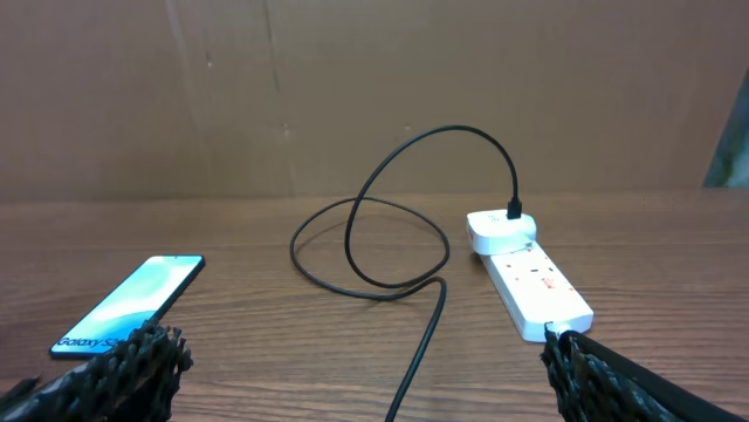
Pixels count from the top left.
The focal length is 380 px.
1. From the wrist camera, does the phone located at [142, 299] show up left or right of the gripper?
For the phone located at [142, 299], it's left.
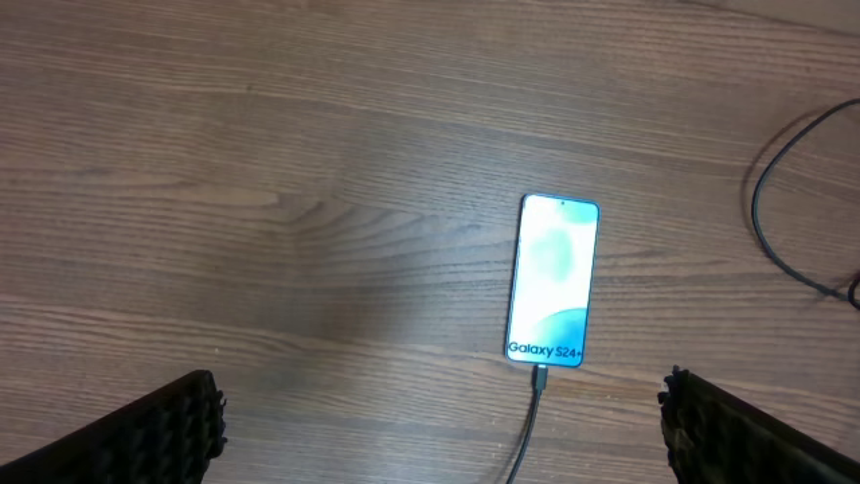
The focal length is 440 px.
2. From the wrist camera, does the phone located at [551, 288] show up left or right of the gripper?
For the phone located at [551, 288], it's right.
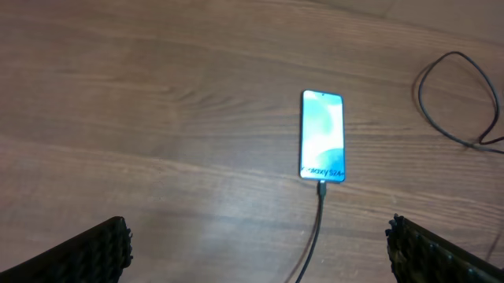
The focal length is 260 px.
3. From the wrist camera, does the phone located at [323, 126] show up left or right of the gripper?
For the phone located at [323, 126], it's right.
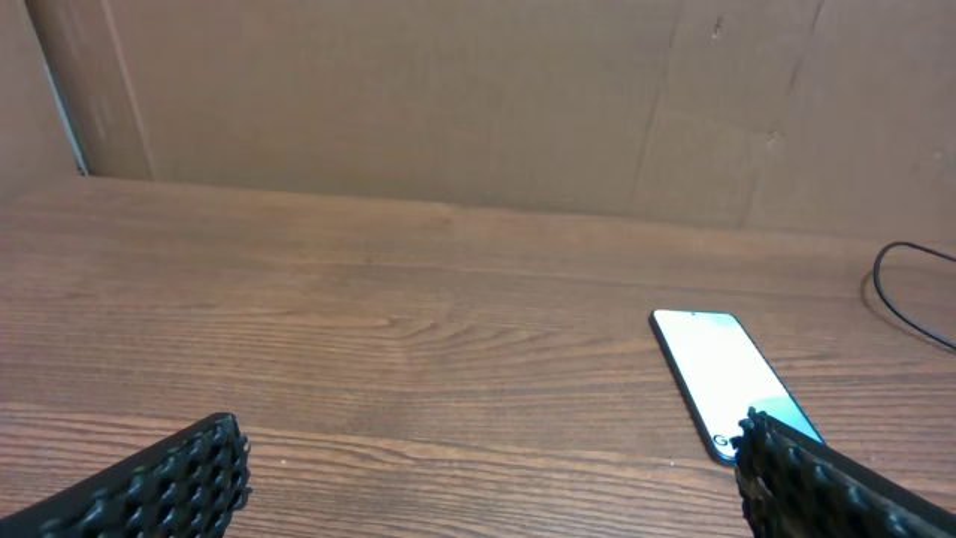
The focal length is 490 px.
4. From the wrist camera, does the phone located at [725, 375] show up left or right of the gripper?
For the phone located at [725, 375], it's right.
